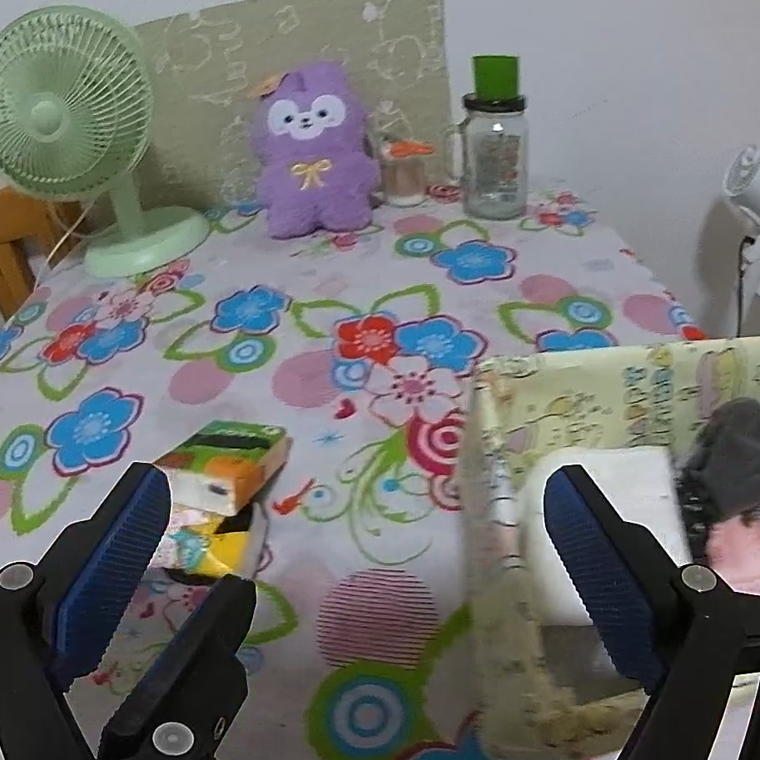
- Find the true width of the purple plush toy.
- Approx. 12.6 cm
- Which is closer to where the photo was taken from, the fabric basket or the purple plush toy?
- The fabric basket
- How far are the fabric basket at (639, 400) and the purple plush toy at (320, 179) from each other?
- Approx. 42.9 cm
